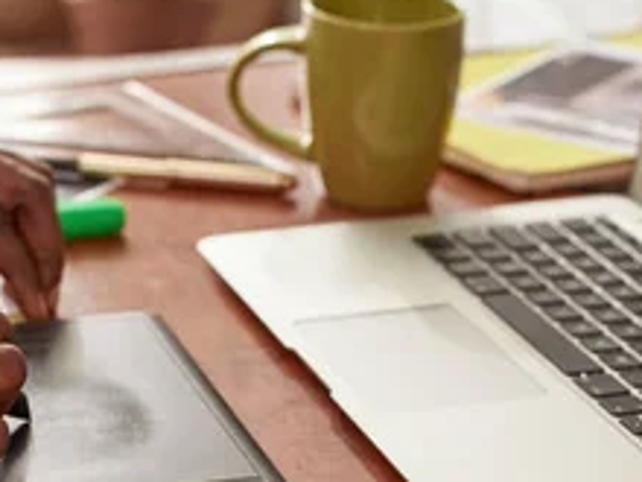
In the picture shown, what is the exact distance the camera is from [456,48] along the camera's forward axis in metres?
1.13

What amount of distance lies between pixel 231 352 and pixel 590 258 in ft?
0.73

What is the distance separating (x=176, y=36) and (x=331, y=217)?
1142 mm

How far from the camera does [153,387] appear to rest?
2.99 feet

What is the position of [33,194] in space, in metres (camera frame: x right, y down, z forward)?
(-0.16, -0.03, 1.02)

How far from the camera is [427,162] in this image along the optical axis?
3.74ft

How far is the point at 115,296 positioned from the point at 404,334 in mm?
162

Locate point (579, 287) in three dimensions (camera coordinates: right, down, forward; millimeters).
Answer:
(137, 25, 1031)

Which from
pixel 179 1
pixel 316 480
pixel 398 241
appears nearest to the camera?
pixel 316 480

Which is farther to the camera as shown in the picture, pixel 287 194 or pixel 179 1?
pixel 179 1

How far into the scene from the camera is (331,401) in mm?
924

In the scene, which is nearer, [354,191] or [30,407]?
[30,407]

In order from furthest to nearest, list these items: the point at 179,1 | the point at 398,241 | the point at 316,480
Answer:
the point at 179,1, the point at 398,241, the point at 316,480

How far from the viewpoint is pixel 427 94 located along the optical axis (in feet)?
3.68

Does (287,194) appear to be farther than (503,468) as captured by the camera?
Yes

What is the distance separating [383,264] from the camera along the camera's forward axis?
106 cm

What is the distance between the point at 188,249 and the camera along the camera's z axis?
42.9 inches

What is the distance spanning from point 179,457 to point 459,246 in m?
0.28

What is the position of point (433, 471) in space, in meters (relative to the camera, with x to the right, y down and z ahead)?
(0.05, 0.10, 0.85)

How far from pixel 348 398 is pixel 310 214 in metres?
0.26

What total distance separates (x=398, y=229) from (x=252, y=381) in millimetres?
197

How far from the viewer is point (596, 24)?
68.8 inches

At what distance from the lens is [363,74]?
43.9 inches
